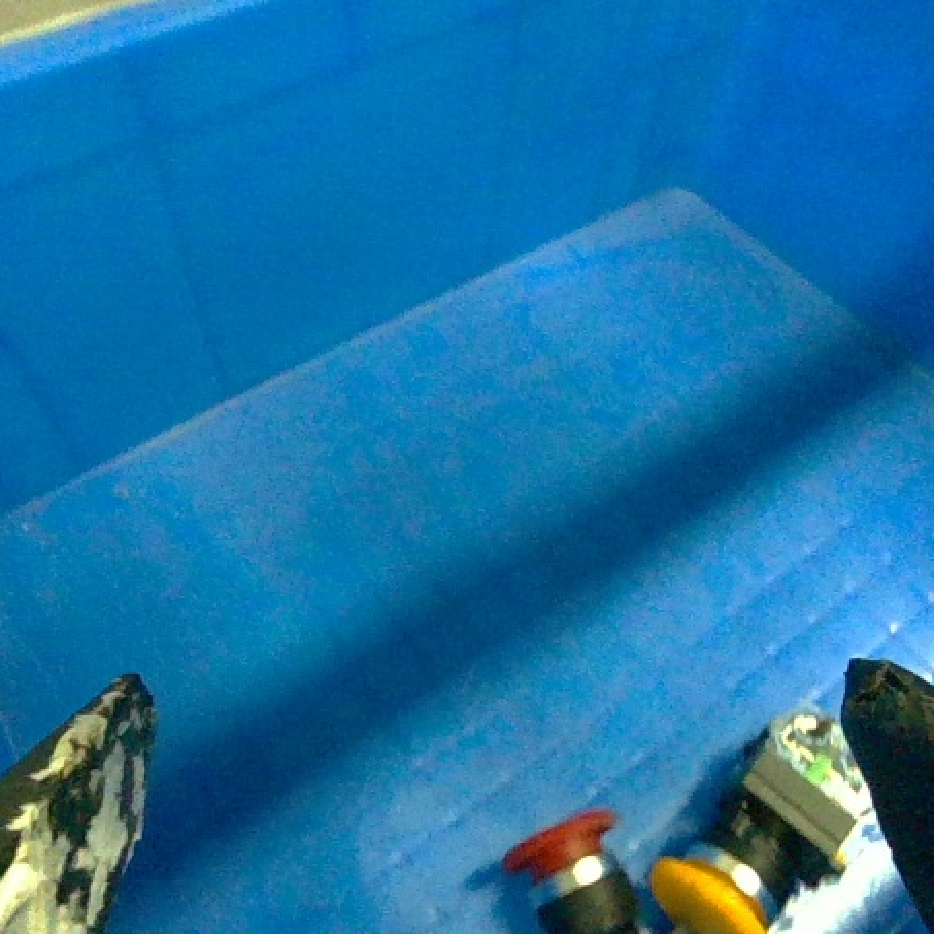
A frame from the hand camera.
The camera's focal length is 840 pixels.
Align with the red button located at (563, 844): left or right? Reply in plain English. Answer: Looks like right.
fingertips to the yellow button located at (712, 910) under 20 inches? Answer: Yes
The red button located at (563, 844) — depth (inches)? Reply in plain English. Answer: 9.3 inches.
Up or down, in the image from the gripper's camera, to point the fingers at the red button located at (563, 844)? Reply in plain English. Answer: Go down.
